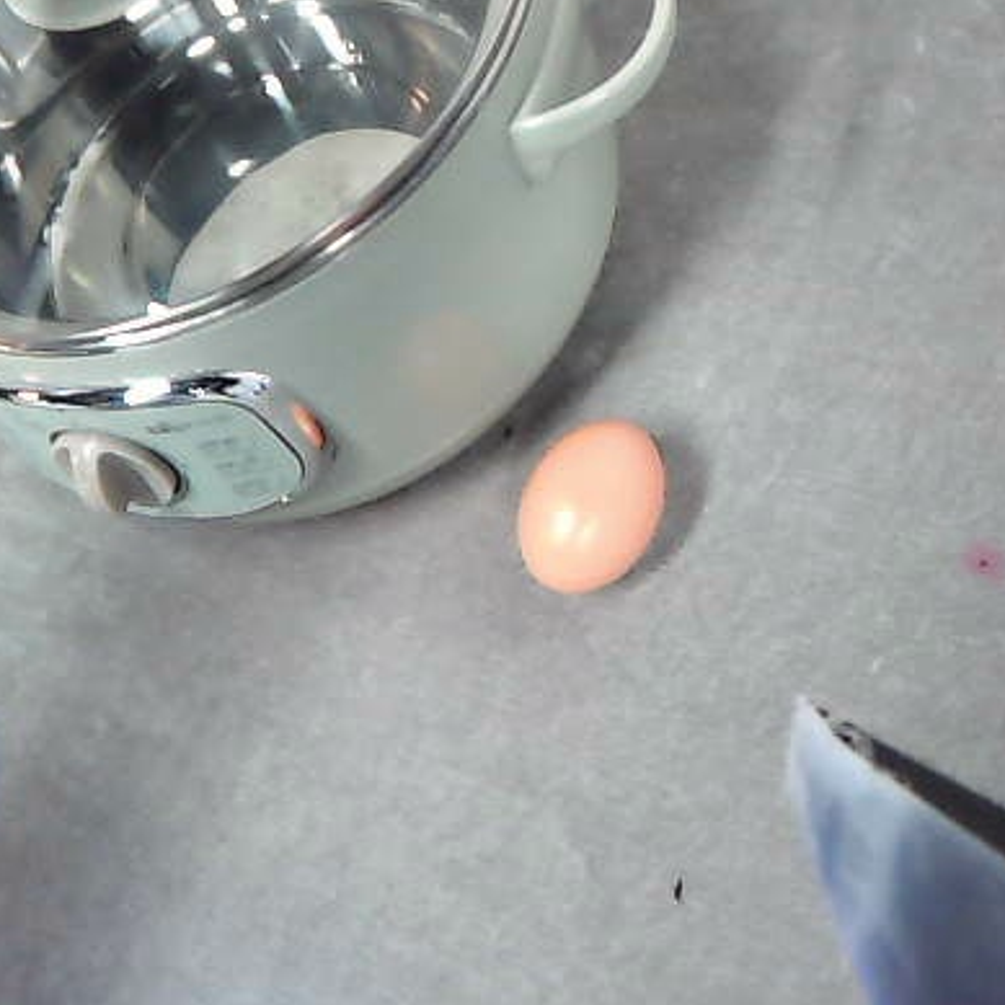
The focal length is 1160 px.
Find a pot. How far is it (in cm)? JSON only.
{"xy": [238, 241], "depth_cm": 45.8}
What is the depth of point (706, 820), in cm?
34.5
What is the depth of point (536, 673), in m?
0.380
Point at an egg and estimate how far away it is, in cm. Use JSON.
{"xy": [595, 497], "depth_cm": 35.8}
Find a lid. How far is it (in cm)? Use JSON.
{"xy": [50, 189], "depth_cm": 44.6}
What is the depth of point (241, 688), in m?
0.411
